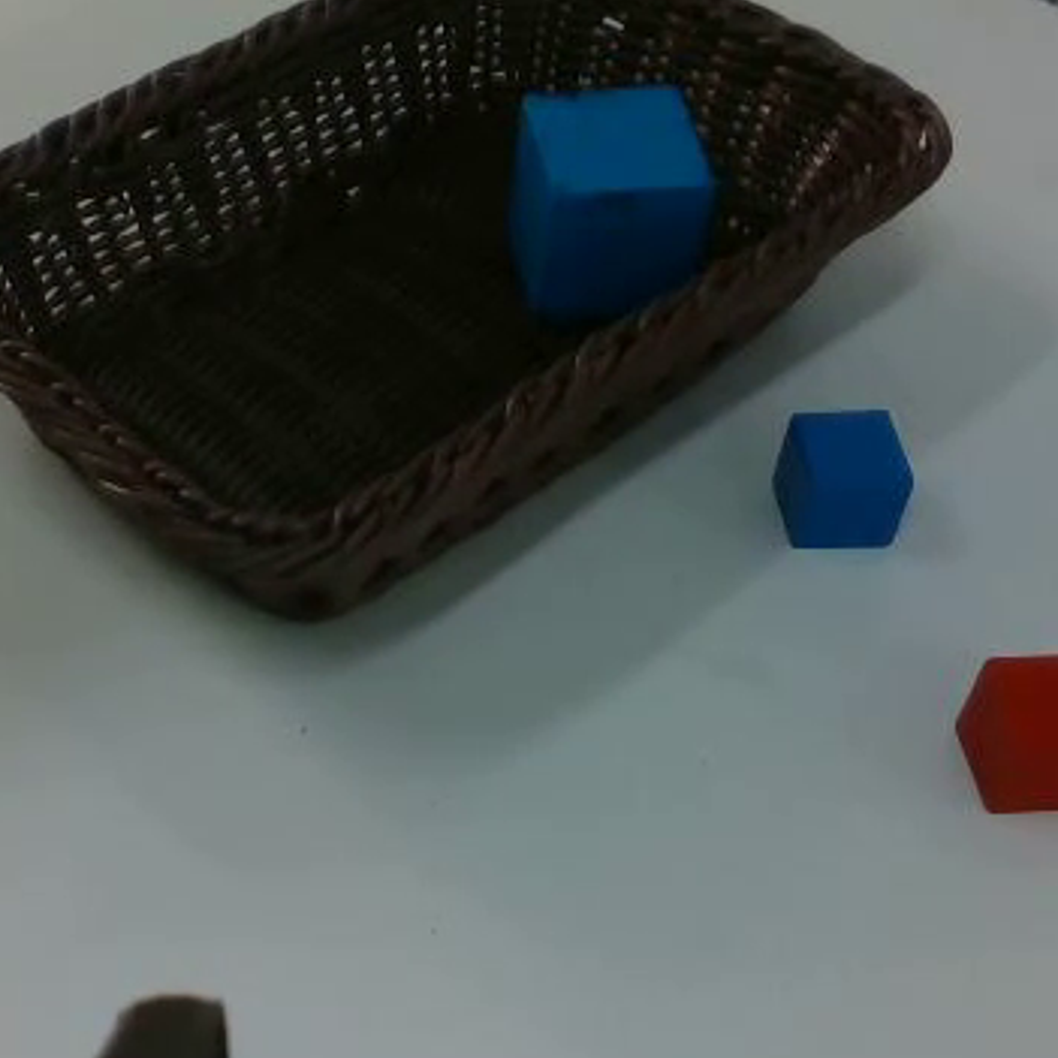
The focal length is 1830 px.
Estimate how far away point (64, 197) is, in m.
0.565
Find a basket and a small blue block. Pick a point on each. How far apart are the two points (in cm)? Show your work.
Basket: at (233, 284), depth ≈ 60.5 cm
Small blue block: at (842, 480), depth ≈ 52.2 cm
Gap in the image plane ≈ 19.0 cm
Depth gap = 60.5 − 52.2 = 8.3 cm
Distance = √(gap in the image plane² + depth gap²) = √(19.0² + 8.3²) = 20.7 cm
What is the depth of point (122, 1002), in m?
0.442
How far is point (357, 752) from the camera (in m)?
0.492
